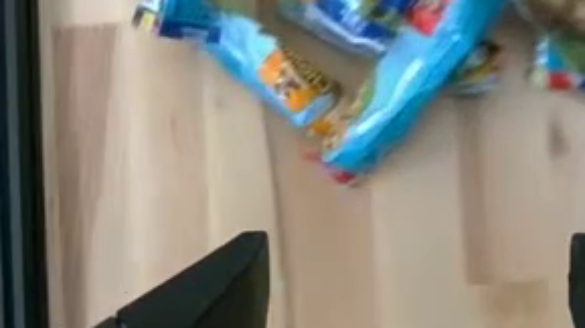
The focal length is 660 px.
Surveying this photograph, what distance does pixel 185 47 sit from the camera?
360mm

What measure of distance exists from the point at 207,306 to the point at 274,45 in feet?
0.817

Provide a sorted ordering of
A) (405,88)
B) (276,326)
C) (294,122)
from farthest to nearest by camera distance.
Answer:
(276,326) > (294,122) > (405,88)

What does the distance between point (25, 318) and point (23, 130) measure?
10.2cm

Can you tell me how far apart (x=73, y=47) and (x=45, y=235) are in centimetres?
10.6

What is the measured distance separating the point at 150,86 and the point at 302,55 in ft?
0.285

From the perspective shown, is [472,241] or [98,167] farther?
[98,167]

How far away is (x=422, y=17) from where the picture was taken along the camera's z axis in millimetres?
291

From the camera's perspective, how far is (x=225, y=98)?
1.157 ft

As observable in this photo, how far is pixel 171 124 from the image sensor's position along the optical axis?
361 millimetres

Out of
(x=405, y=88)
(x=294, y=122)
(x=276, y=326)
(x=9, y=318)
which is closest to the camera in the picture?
(x=405, y=88)

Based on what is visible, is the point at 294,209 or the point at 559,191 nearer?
the point at 559,191

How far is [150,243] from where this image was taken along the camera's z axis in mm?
362

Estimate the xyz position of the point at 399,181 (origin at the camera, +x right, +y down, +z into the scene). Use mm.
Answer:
(54, 9, 326)

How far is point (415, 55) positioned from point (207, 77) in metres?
0.119

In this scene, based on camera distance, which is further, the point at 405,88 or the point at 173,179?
the point at 173,179

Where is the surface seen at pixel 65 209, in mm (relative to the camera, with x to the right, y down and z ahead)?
(-124, 25, 376)

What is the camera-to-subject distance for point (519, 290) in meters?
0.309

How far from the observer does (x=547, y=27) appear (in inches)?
10.85

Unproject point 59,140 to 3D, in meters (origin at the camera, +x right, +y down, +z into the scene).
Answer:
(-0.128, -0.013, 0.379)

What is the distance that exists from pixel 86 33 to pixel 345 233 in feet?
0.601

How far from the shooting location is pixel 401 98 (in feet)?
0.962

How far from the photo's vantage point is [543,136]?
1.009 feet
